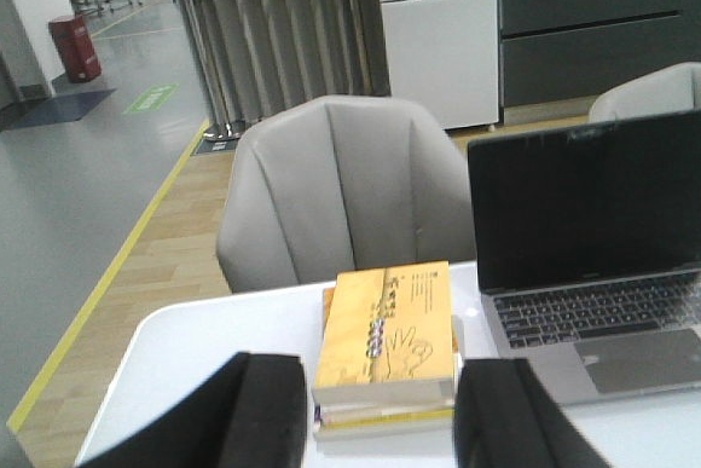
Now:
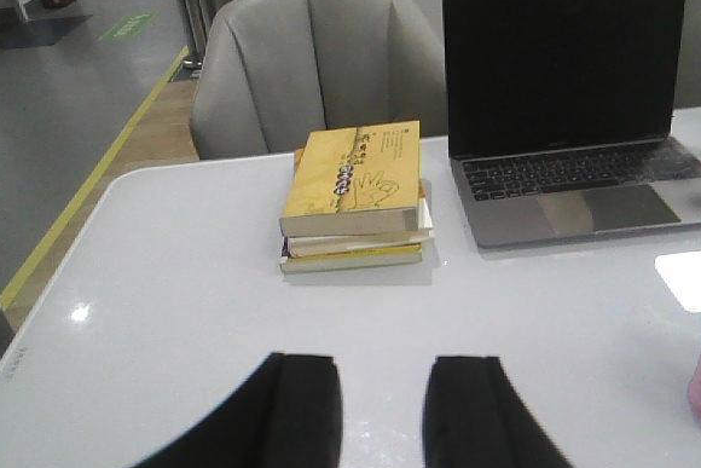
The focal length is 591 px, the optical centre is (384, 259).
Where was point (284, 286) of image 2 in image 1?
[318, 456]
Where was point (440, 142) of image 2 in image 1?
[469, 269]
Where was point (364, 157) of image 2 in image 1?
[394, 308]
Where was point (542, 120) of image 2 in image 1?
[573, 253]
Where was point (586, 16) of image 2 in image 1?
[614, 155]
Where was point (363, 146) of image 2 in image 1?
[392, 294]
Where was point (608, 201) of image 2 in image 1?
[650, 350]
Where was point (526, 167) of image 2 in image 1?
[560, 305]
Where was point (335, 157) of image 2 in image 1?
[365, 308]
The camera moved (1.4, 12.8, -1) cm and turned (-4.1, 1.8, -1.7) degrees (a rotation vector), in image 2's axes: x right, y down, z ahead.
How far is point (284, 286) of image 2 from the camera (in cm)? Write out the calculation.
In image 1: (318, 456)
Lens distortion: small
Without the rotation = (318, 456) rotated by (4.1, -1.8, 1.7) degrees = (296, 408)
Disparity in y = 408 - 286 = 122 px
Pixels from centre = 408 - 259 = 149 px
Depth = (focal length · move down - pixels from centre · move ahead) / disparity = (591 · 12.8 - 149 · (-1)) / 122 = (7564.8 - (-149)) / 122 = 7713.8 / 122 = 63.2 cm
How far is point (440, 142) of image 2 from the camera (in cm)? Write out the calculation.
In image 1: (469, 269)
Lens distortion: small
Without the rotation = (469, 269) rotated by (4.1, -1.8, 1.7) degrees = (451, 229)
Disparity in y = 229 - 142 = 87 px
Pixels from centre = 229 - 259 = -30 px
Depth = (focal length · move down - pixels from centre · move ahead) / disparity = (591 · 12.8 - (-30) · (-1)) / 87 = (7564.8 - 30) / 87 = 7534.8 / 87 = 86.6 cm
